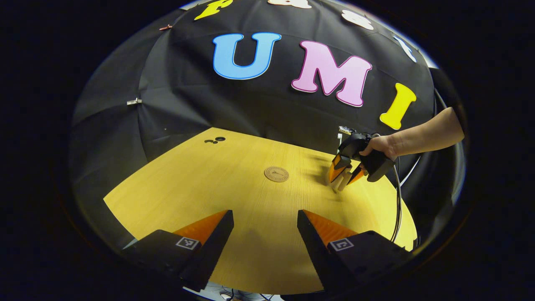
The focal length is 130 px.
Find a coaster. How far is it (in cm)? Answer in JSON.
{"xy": [276, 174], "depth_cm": 46.9}
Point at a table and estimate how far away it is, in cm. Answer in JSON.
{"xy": [233, 183], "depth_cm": 38.7}
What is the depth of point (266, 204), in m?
0.334
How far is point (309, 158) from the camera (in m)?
0.621
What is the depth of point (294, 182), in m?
0.439
